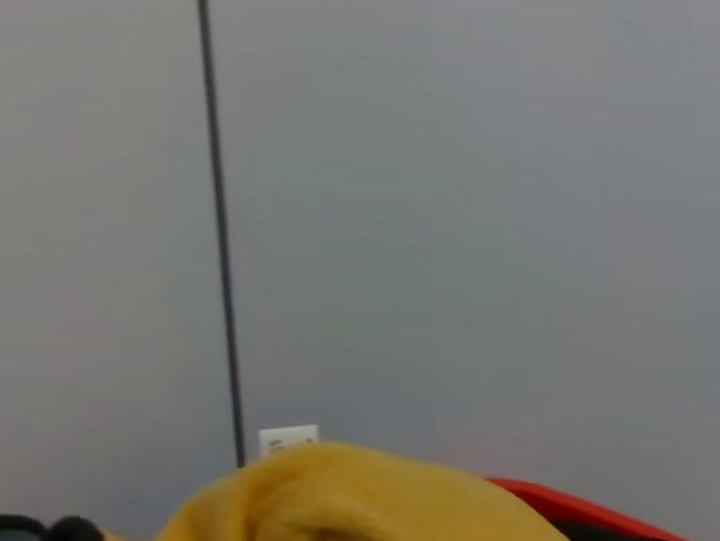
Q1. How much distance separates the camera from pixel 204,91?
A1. 30 centimeters

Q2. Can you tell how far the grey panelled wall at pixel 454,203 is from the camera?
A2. 35 centimeters

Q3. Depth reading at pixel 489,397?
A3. 38 centimeters

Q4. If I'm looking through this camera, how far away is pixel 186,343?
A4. 32 centimeters

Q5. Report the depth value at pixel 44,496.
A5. 32 centimeters

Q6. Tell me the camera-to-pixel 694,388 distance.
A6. 43 centimeters

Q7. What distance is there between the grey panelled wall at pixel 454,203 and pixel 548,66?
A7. 7 centimeters

